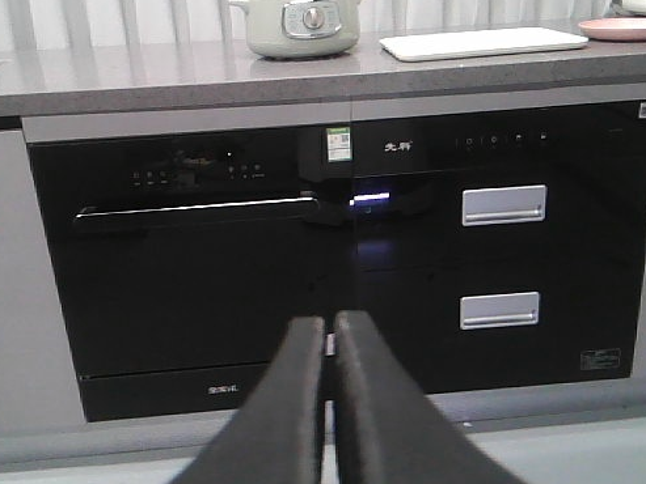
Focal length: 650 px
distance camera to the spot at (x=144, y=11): 167 centimetres
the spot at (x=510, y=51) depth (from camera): 122 centimetres
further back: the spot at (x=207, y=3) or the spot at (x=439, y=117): The spot at (x=207, y=3)
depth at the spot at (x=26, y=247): 122 centimetres
